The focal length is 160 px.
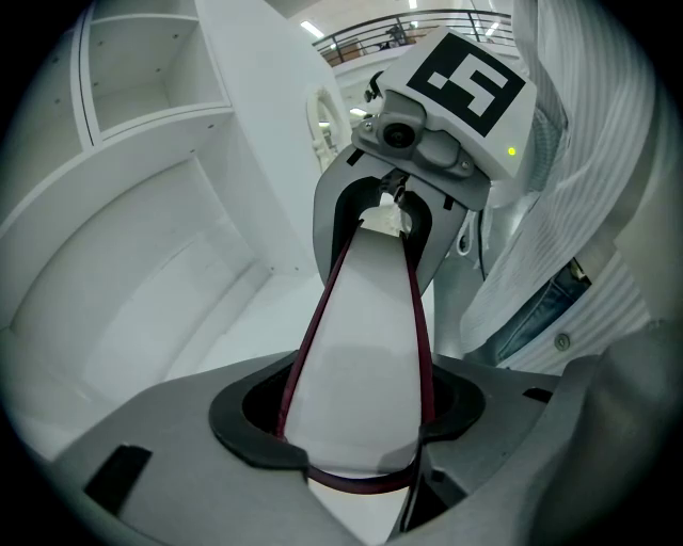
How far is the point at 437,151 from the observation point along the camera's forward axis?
3.02 inches

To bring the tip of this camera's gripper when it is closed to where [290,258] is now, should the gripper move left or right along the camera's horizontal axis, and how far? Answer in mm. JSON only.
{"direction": "left", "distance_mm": 191}

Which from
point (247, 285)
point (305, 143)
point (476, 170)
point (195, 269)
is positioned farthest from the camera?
point (305, 143)

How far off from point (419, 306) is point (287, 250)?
1.569ft

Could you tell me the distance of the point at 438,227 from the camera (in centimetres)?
9.7

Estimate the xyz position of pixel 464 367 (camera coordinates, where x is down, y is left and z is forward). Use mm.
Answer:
(46, -58, 61)

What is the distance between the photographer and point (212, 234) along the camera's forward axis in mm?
428

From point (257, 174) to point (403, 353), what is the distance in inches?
17.97

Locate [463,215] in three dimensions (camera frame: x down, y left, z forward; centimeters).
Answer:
(-3.7, -7.8, 9.0)

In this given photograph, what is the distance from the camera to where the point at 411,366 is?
62 mm

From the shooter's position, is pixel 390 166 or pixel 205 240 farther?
pixel 205 240

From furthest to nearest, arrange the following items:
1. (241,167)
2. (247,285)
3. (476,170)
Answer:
(247,285) → (241,167) → (476,170)

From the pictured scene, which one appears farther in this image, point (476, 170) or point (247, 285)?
point (247, 285)

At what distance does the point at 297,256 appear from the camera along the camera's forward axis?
1.665ft

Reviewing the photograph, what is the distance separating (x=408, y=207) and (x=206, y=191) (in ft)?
1.957

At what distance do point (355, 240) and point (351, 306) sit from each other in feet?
0.184

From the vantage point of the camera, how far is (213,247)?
17.11 inches

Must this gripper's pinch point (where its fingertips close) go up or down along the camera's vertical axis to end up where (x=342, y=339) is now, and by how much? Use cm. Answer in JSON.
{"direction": "up", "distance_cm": 2.3}

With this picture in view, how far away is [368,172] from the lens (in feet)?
0.320

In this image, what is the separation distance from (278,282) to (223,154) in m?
0.445

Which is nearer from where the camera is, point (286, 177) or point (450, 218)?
point (450, 218)

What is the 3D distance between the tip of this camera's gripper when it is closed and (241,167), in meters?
0.472

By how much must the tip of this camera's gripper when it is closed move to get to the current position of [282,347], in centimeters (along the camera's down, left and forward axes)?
(13.9, 16.9, 26.5)

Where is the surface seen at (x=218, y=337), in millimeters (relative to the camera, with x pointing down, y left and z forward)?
(219, 423, 434)

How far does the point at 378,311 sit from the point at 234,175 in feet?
1.645

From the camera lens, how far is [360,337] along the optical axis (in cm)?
7.1

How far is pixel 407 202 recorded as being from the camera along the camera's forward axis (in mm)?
111
